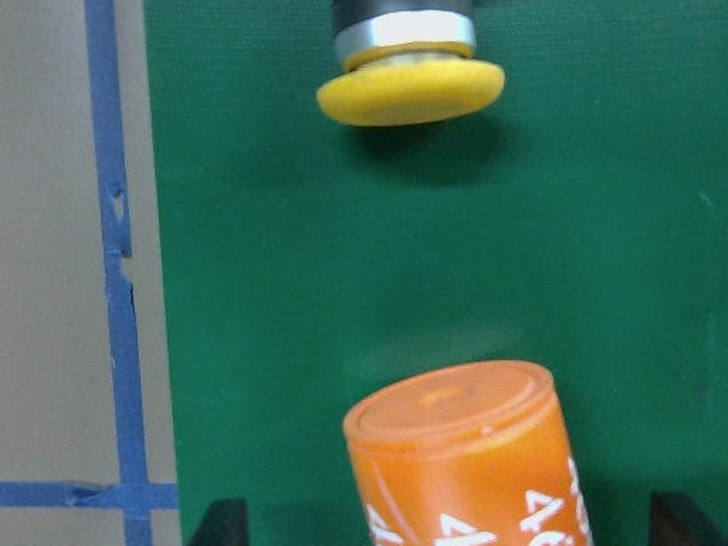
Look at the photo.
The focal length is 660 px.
**Which sits in front relative to the camera, the spot at (x=125, y=278) or the spot at (x=498, y=417)?**
spot at (x=498, y=417)

**The spot at (x=101, y=431): how much farther than the spot at (x=258, y=457)? In inches, please. Digits only.**
3.1

**is the spot at (x=203, y=368) closer than 3.7 in to the camera**
no

**Camera distance of the spot at (x=237, y=220)? In inches, please. Digits only.**
6.2

**the depth at the spot at (x=125, y=376)? In inches, please. Digits only.**
9.4

**Please give distance of the spot at (x=258, y=457) from the spot at (x=498, y=417). In inches, please. Digits only.**
2.7

**distance the spot at (x=237, y=220) and the spot at (x=125, y=376)
In inches, please. Digits only.**
4.3

